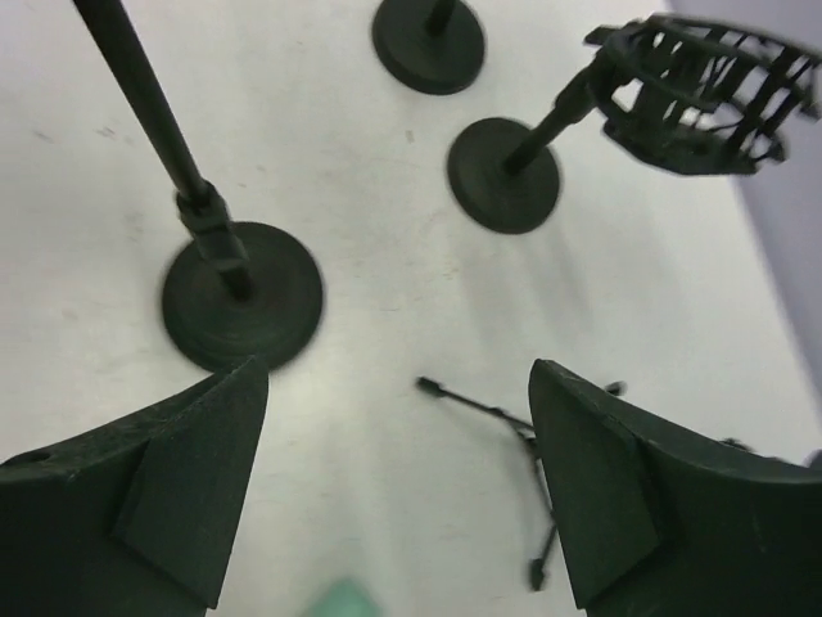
(1) which way to nudge the arm for the thin black rod located at (109,26), left or right
Solution: left
(2) Should you shift left or right to be lined up with the small tripod located at (537,575)?
Solution: right
(3) What's the distance to the thin black rod located at (109,26) from the camera position? [inches] Leave out the unit.
Solution: 5.8
